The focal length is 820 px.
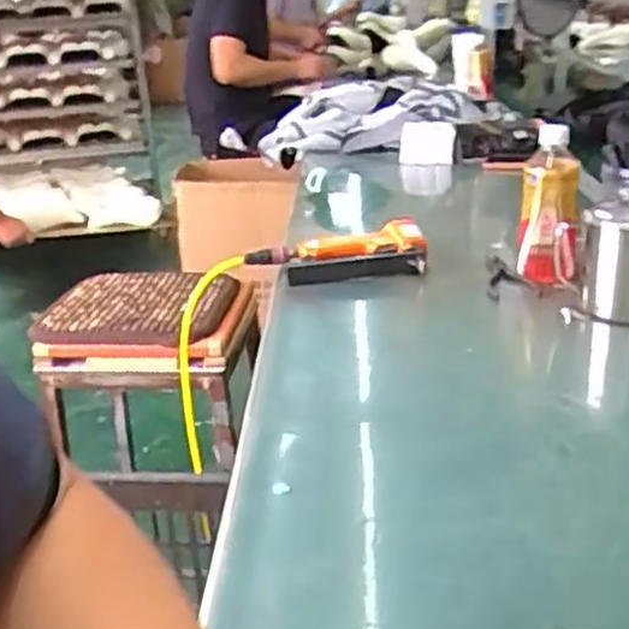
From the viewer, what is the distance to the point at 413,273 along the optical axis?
3.505 feet

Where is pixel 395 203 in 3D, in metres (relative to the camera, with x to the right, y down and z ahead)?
(0.153, -0.210, 1.576)

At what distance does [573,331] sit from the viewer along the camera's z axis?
0.897 meters

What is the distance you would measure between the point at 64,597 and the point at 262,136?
2461 millimetres

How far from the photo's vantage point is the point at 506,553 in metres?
0.548

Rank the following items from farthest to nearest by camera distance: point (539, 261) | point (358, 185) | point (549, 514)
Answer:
point (358, 185), point (539, 261), point (549, 514)

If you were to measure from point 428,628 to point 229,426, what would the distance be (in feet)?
3.569

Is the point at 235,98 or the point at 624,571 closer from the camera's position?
the point at 624,571

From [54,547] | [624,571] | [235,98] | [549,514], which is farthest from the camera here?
[235,98]

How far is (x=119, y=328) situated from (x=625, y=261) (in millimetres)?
1015

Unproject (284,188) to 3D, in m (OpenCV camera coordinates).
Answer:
(-0.089, -0.372, 2.452)

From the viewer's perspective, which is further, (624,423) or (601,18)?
(601,18)

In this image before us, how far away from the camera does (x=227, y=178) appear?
269.2 centimetres

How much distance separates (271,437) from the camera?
2.370ft

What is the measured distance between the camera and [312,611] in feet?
1.681

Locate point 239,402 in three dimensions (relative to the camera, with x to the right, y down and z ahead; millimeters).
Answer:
(-142, 167, 1553)

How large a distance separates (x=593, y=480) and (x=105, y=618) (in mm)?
433

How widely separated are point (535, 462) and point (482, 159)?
1041 millimetres

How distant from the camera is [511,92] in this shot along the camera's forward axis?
269.7cm

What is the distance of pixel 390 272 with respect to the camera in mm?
1073

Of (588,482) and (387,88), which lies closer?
(588,482)

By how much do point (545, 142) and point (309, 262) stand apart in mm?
331

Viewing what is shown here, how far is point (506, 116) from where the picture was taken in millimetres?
1637
